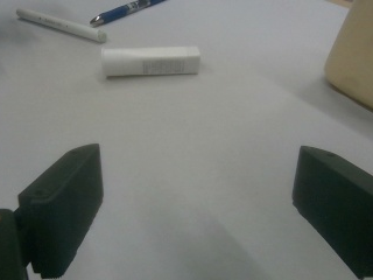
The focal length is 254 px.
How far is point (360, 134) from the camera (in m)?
0.193
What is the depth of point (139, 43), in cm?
28.6
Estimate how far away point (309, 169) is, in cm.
8.8
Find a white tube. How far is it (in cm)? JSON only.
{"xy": [152, 60], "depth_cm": 23.0}
